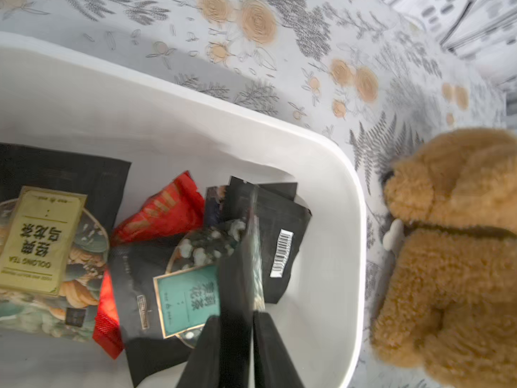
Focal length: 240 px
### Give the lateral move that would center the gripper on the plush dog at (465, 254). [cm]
Probably 20.6 cm to the right.

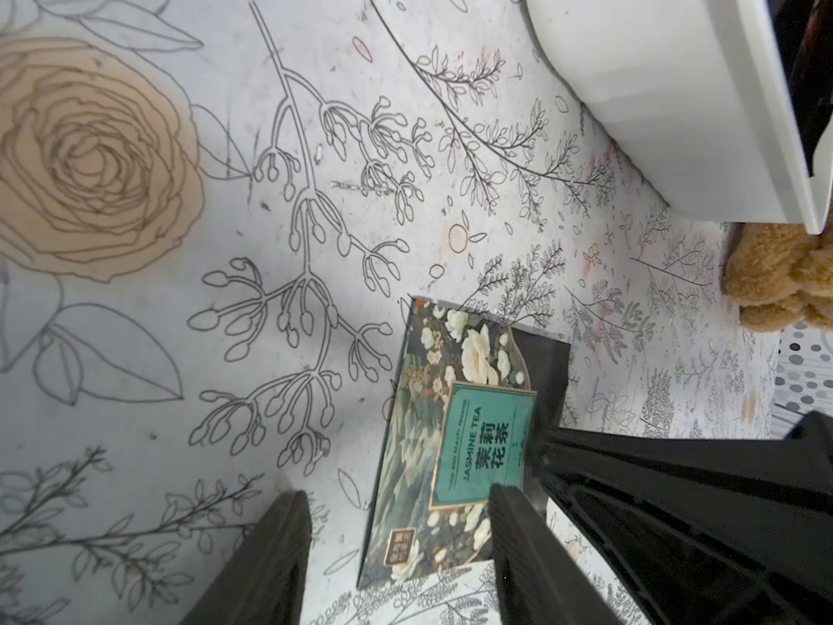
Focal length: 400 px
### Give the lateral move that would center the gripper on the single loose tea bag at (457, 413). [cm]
Probably 2.2 cm to the right.

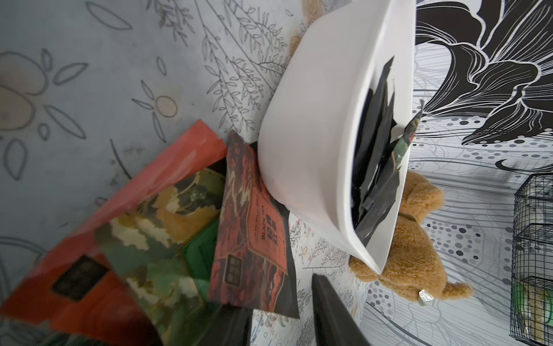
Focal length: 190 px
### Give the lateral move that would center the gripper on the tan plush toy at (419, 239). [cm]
Probably 25.3 cm to the right.

